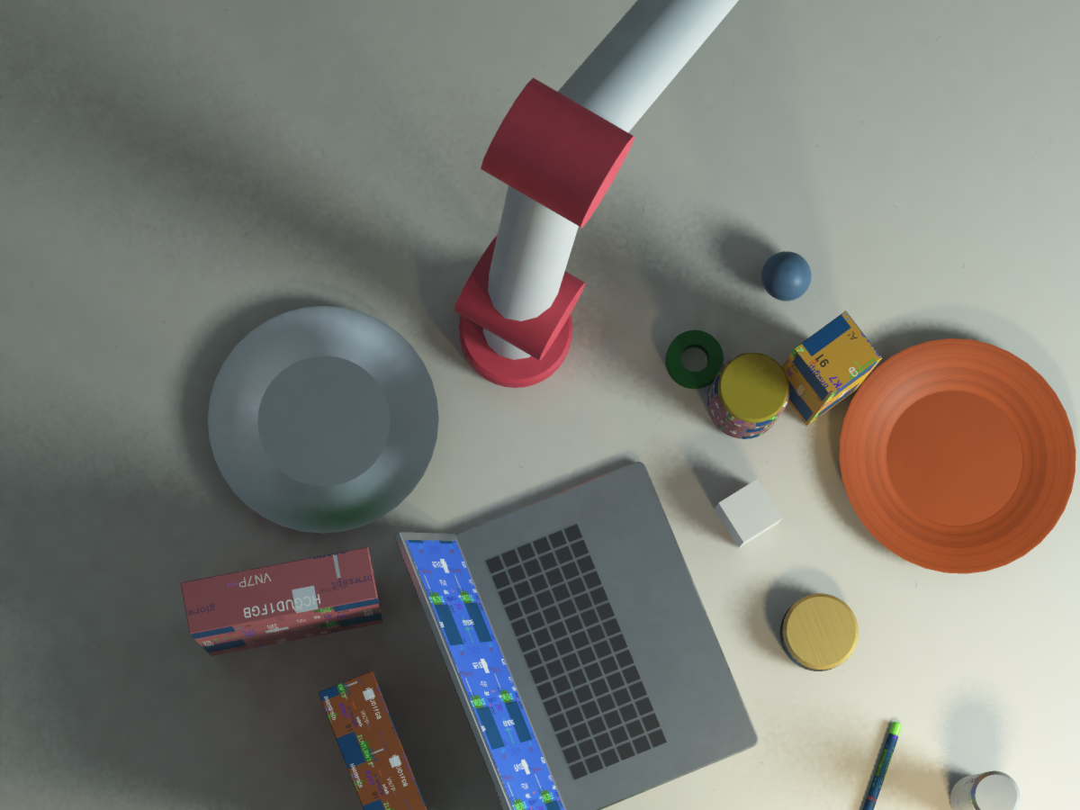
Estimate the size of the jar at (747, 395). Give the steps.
Physical size ≈ 8.1 cm
Edges: (717, 375), (778, 416)
Size in pixels = √((778 - 717)² + (416 - 375)²) = 73 px
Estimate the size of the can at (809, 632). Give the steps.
Physical size ≈ 8.6 cm
Edges: (780, 632), (858, 632)
Size in pixels = 858 - 780 = 78 px
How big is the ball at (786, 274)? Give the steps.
Physical size ≈ 5.6 cm
Edges: (775, 298), (797, 254)
Size in pixels = √((797 - 775)² + (298 - 254)²) = 49 px
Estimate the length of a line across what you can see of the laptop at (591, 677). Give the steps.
Physical size ≈ 34.3 cm
Edges: (523, 506), (638, 793)
Size in pixels = √((638 - 523)² + (793 - 506)²) = 309 px
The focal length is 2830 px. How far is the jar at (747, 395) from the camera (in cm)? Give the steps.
Depth = focal length · physical size / size in pixels = 2830 · 8.1 / 73 = 314.0 cm
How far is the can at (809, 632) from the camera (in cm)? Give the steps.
Depth = focal length · physical size / size in pixels = 2830 · 8.6 / 78 = 312.0 cm
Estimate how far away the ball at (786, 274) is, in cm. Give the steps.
Depth = focal length · physical size / size in pixels = 2830 · 5.6 / 49 = 323.4 cm
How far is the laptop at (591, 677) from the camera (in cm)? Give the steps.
Depth = focal length · physical size / size in pixels = 2830 · 34.3 / 309 = 314.1 cm
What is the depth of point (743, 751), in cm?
315.4
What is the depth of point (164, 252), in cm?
322.8
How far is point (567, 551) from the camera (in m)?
3.172
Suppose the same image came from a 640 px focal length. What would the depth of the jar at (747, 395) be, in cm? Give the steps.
Depth = focal length · physical size / size in pixels = 640 · 8.1 / 73 = 71.0 cm
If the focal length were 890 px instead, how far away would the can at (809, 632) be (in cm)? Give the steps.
Depth = focal length · physical size / size in pixels = 890 · 8.6 / 78 = 98.1 cm
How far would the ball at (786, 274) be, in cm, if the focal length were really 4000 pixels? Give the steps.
Depth = focal length · physical size / size in pixels = 4000 · 5.6 / 49 = 457.1 cm
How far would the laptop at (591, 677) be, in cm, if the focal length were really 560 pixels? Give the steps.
Depth = focal length · physical size / size in pixels = 560 · 34.3 / 309 = 62.2 cm
